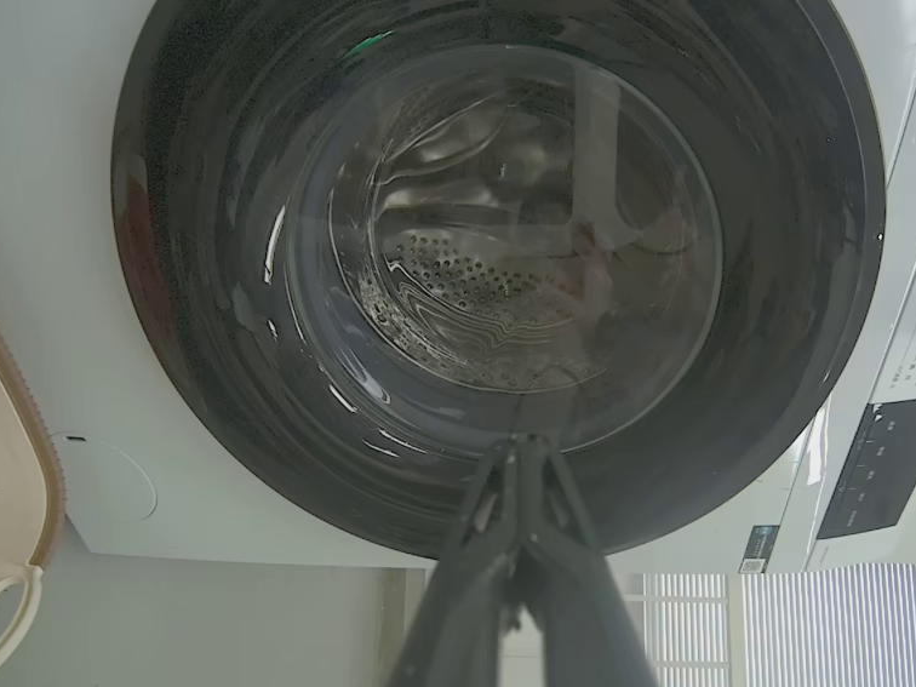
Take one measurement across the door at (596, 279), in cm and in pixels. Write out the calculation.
Real span ~ 49.3 cm
Endpoints: (125, 279), (875, 279)
Apparent span = 875 - 125 = 750 px
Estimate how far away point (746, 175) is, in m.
0.36
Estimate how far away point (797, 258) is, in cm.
37.6
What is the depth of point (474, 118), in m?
0.40
